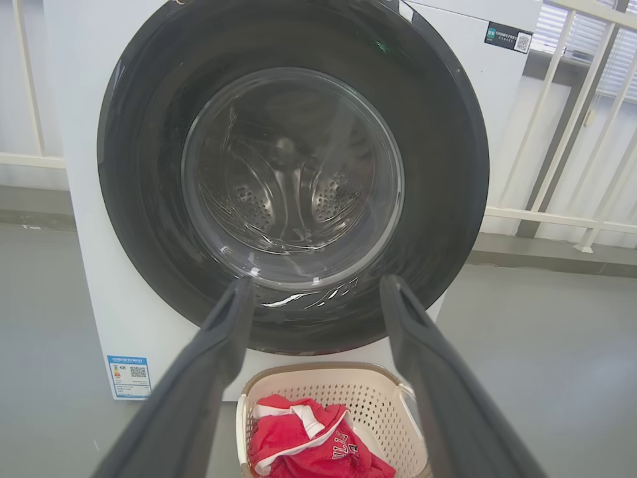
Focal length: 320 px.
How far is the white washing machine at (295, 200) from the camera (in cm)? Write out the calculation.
Actual size ≈ 57.0 cm
Opposite edges: (72, 200), (485, 200)
Apparent size = 485 - 72 = 413 px
Depth = focal length · actual size / apparent size = 320 · 57.0 / 413 = 44.2 cm
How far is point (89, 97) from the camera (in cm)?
40.1
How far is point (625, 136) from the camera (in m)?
1.49
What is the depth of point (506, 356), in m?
0.97
